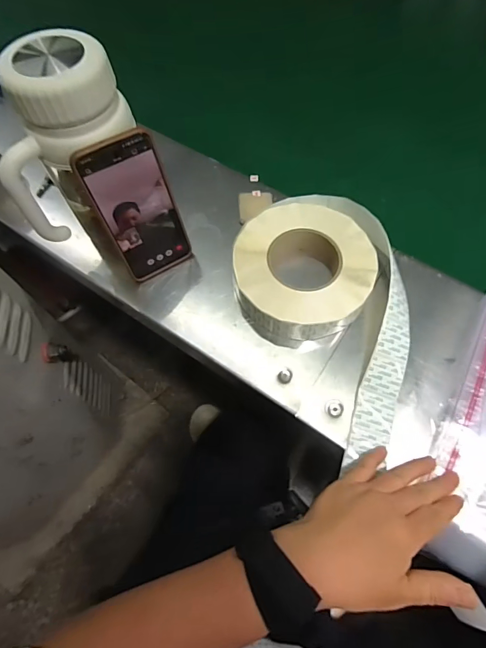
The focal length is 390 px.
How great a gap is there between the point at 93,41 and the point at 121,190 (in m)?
0.122

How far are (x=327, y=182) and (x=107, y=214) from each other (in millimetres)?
607

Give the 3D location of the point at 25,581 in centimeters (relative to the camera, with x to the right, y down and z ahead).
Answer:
(-51.2, 60.4, 97.4)

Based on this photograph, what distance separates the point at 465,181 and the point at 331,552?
2.532 ft

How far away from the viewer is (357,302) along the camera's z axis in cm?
38.6

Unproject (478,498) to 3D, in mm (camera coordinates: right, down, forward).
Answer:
(209, 154, 347)

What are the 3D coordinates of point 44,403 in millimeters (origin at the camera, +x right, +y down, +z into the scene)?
(-339, 134, 685)

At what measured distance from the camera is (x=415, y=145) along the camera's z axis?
791 mm

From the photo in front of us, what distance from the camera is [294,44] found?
777mm

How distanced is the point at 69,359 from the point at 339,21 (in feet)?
2.890

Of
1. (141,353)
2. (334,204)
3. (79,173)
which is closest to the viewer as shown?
(79,173)

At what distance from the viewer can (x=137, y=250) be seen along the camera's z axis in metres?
0.427

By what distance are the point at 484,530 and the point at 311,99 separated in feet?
2.701

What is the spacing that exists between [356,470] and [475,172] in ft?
2.291

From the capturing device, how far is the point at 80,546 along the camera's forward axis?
3.292ft

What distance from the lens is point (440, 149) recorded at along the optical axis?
2.533 feet

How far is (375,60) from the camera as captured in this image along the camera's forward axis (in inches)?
30.47

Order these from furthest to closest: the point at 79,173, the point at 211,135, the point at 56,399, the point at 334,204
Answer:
1. the point at 211,135
2. the point at 56,399
3. the point at 334,204
4. the point at 79,173

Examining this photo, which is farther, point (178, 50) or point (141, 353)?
point (141, 353)

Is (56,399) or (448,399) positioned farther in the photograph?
(56,399)

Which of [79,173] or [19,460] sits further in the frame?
[19,460]

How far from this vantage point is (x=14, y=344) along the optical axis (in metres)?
0.581

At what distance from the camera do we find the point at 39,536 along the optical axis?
967mm
